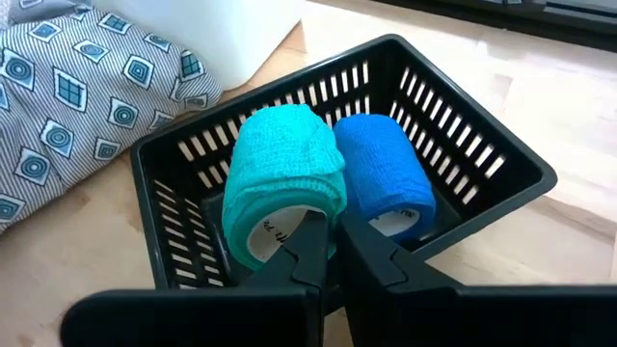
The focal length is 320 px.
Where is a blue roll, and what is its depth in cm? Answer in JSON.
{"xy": [390, 196], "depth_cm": 13.8}
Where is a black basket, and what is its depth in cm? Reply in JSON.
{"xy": [489, 174], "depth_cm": 15.3}
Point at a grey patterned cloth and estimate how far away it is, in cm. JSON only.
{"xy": [99, 81], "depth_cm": 18.2}
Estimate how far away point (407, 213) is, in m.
0.14
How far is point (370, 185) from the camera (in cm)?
14.0
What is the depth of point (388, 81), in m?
0.19
